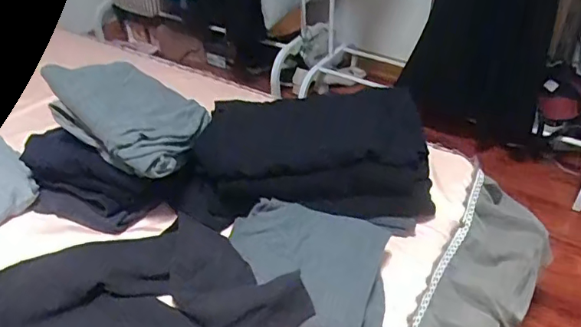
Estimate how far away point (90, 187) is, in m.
0.79
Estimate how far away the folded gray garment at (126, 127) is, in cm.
82.9
